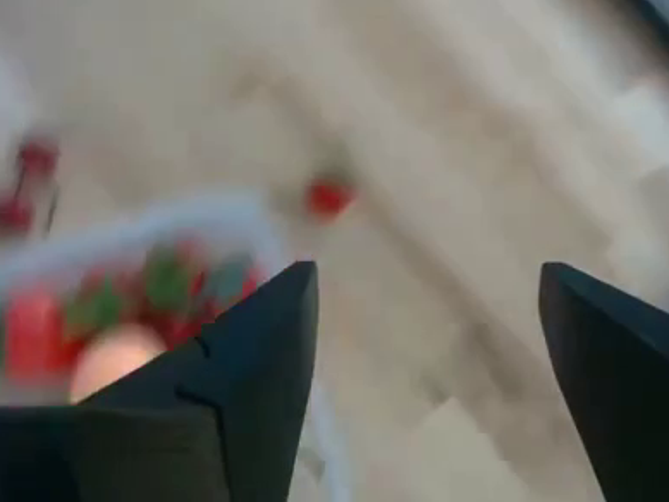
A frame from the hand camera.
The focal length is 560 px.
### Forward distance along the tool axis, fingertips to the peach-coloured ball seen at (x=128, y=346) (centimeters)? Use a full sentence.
Depth-wise, along the approach, the peach-coloured ball seen at (x=128, y=346) lies in front of the fingers by 13.4 cm.

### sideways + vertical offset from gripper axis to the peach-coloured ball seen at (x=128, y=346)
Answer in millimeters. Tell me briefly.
You'd move 140 mm to the left and 112 mm down.

